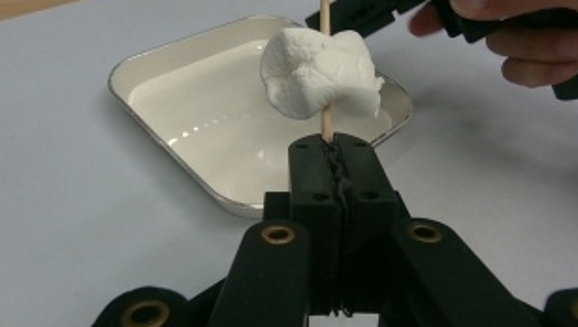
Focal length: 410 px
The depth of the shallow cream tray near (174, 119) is 252 mm.
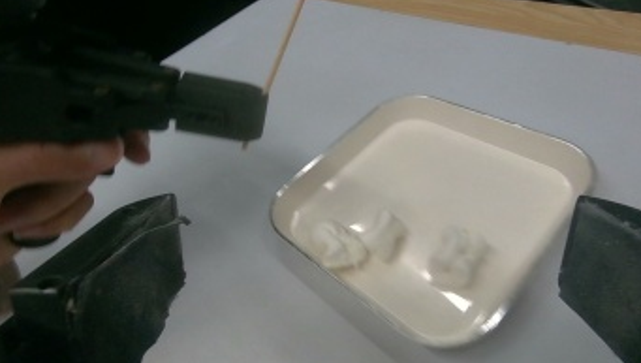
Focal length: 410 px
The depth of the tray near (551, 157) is 240 mm.
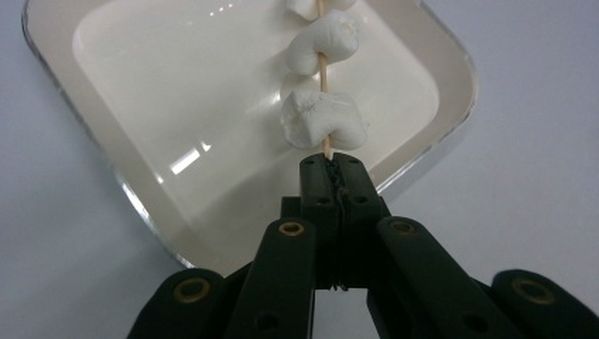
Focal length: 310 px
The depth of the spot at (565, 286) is 136 mm.
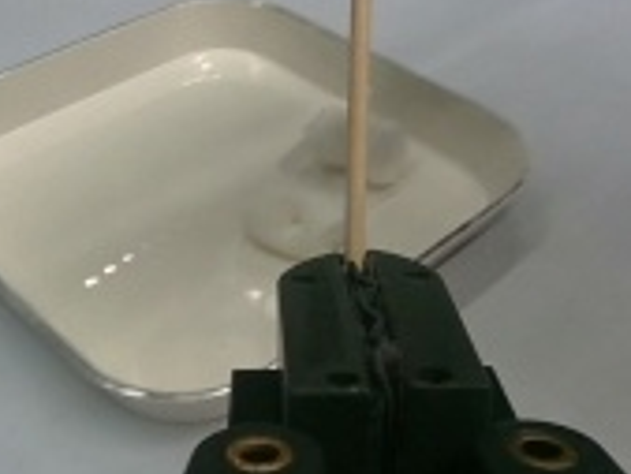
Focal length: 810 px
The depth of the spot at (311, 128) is 278 mm.
